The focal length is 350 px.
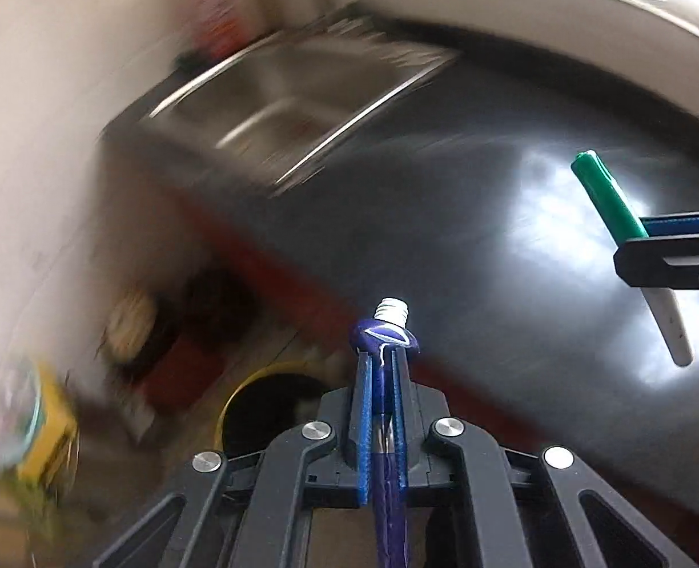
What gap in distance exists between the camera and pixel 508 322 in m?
0.247

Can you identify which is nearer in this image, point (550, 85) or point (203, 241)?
point (550, 85)

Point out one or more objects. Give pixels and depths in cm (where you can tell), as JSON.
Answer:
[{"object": "marker", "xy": [613, 207], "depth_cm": 10.0}, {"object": "flattened blue toothpaste tube", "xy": [389, 333], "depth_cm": 13.1}, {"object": "yellow box", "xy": [49, 421]}]

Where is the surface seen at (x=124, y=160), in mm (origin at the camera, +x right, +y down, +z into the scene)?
(-626, -331, 771)

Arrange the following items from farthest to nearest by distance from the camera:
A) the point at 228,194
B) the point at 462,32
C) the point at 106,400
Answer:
the point at 106,400 → the point at 462,32 → the point at 228,194

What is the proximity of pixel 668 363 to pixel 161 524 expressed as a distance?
1.082 feet

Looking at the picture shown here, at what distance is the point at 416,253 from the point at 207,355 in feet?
3.059

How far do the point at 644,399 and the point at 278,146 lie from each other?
77.9cm

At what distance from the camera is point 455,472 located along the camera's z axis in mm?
65

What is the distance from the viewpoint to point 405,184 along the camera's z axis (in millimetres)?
340

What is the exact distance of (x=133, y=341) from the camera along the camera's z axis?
845 millimetres

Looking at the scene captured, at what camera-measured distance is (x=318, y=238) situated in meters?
0.325

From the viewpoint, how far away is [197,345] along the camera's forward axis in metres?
0.985

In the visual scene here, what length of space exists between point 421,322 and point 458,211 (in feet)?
0.385

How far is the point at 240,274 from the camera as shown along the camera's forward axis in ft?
3.524

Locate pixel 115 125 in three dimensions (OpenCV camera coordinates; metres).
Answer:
(-0.578, -0.376, 0.646)

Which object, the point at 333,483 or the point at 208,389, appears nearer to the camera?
the point at 333,483

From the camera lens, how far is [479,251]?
11.17 inches
